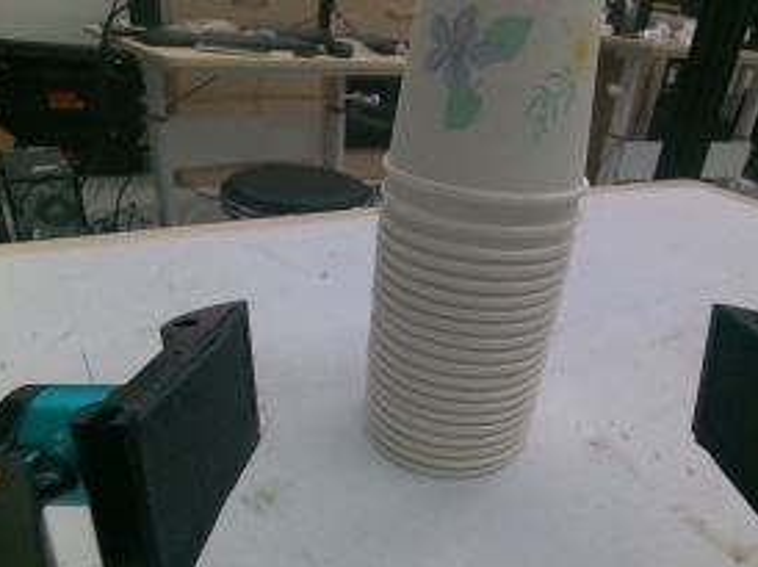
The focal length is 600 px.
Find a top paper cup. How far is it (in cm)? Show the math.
Pixel: (491, 134)
Endpoints: (403, 80), (590, 102)
Size in pixels = √((590 − 403)² + (102 − 80)²) = 188 px
Physical size ≈ 5.8 cm
Depth = focal length × physical size ÷ size in pixels = 600 × 5.8 ÷ 188 = 18.5 cm
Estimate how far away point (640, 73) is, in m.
2.181
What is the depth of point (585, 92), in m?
0.184
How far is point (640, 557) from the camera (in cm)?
21.2
